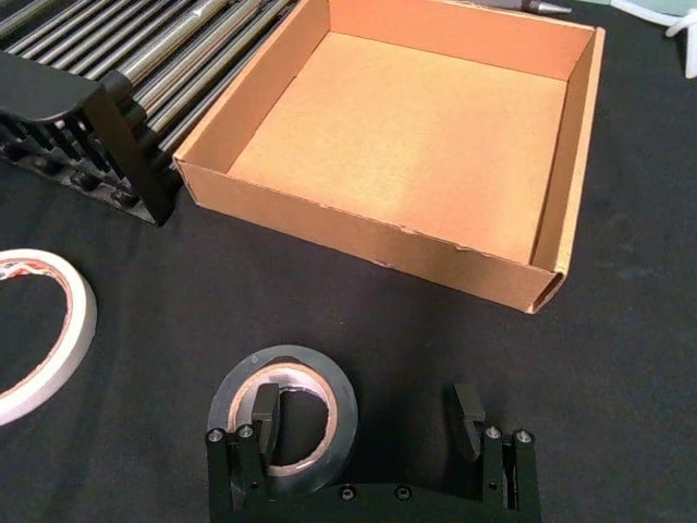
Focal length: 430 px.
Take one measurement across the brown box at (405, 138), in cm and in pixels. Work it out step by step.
Physical size ≈ 20.2 cm
Opposite edges: (217, 101), (582, 174)
Size in the image = √((582 − 217)² + (174 − 101)²) = 372 px
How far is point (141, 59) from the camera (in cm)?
20.6
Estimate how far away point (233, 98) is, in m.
0.25
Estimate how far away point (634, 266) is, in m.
0.23
